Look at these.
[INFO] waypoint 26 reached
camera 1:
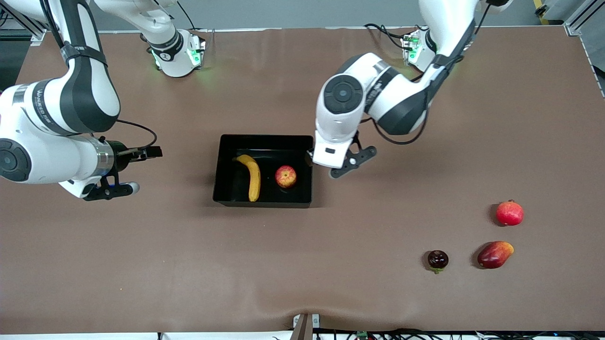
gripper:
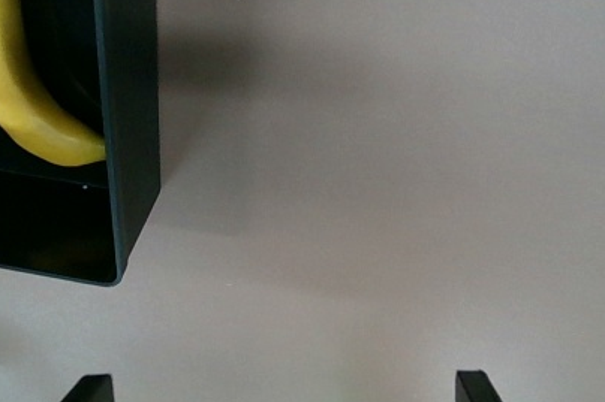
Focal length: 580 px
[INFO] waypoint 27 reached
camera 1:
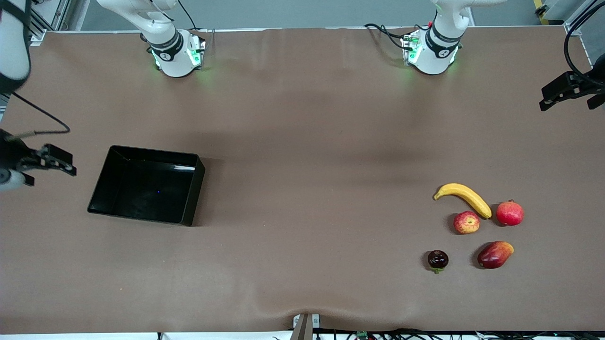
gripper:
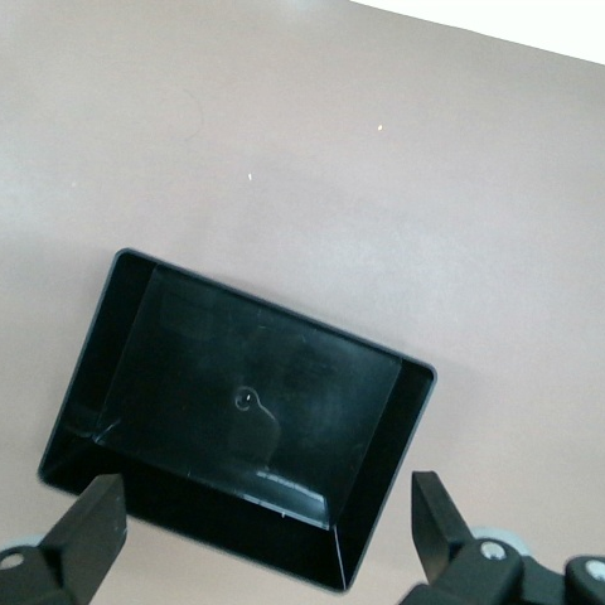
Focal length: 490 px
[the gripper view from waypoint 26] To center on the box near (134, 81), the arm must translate left.
